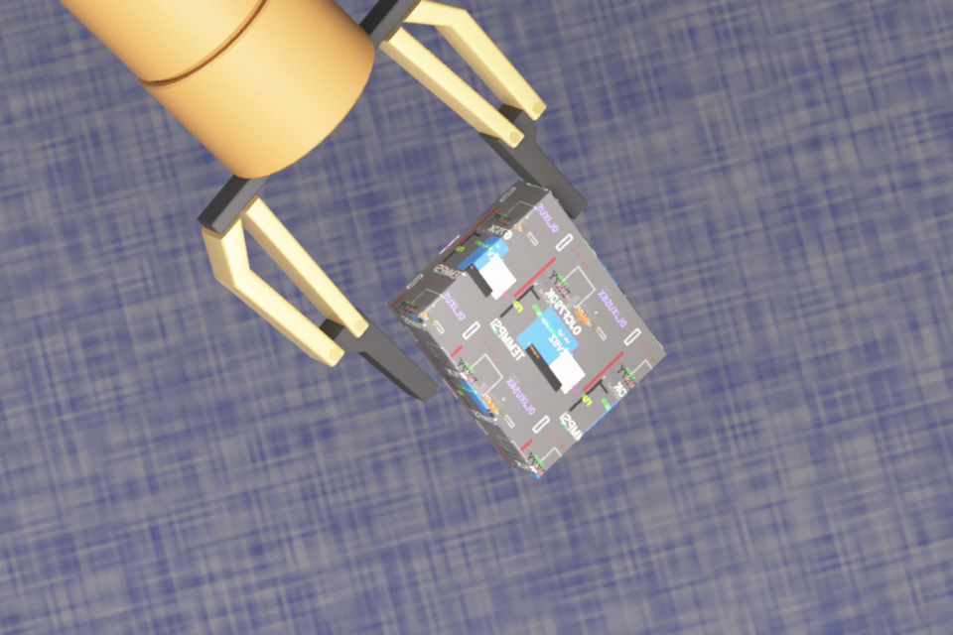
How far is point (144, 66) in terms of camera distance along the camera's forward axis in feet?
5.184

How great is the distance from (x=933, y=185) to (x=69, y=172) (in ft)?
1.338

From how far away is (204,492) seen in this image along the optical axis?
6.516 feet

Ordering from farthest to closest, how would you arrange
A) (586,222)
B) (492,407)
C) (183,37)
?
(586,222) → (492,407) → (183,37)

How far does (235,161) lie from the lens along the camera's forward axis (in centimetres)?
160.6

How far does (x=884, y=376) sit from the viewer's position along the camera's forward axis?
78.51 inches

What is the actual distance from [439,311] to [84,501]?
381 millimetres

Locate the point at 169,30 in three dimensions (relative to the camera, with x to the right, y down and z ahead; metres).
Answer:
(-0.113, -0.106, 1.563)

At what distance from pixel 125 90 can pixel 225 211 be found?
412mm

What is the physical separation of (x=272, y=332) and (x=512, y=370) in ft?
1.112

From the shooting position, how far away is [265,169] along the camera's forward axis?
1.602 meters

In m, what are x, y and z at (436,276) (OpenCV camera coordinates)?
(-0.016, -0.016, 1.669)

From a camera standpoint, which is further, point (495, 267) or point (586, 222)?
point (586, 222)

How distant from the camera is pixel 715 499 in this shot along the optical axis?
198.6 cm

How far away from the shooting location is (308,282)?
1630 millimetres

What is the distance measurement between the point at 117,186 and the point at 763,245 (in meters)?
0.306

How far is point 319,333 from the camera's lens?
163.7 cm

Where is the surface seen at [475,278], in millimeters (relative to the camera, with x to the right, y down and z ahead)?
(-1, -15, 1660)

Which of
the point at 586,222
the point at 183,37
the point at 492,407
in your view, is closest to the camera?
the point at 183,37

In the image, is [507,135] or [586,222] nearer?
[507,135]

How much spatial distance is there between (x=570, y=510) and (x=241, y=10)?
1.584ft

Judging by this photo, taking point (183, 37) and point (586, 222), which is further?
point (586, 222)

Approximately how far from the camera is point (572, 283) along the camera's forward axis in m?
1.681
